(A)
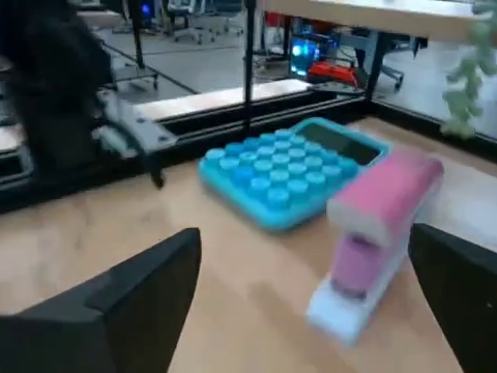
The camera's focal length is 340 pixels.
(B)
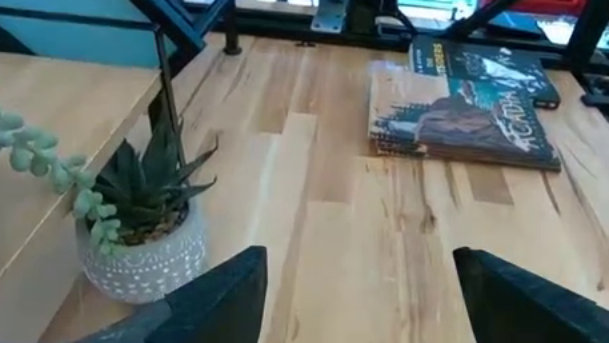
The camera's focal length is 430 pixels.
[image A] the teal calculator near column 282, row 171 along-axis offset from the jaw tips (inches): 6.2
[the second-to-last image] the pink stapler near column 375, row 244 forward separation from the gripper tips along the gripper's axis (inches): 1.5
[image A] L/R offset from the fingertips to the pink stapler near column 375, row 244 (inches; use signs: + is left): -1.4
